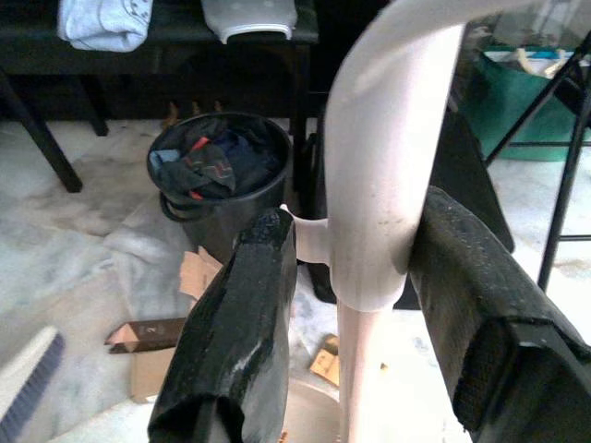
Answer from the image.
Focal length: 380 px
Tell me if the spot at (223, 269) is nearer to the camera than 3cm. Reply YES or NO. NO.
Distance, the spot at (81, 203) to the spot at (273, 239)? I need it in cm. 106.9
What's the range from the camera to the spot at (81, 203)? I need it in cm. 98.8
How far is the spot at (119, 209) from me, looking through this camera? I need it in cm. 98.0
What's farther from the viewpoint: the spot at (59, 211) or the spot at (266, 181)? spot at (59, 211)
Next: the spot at (166, 333) or the spot at (273, 239), which is closer to the camera? spot at (273, 239)
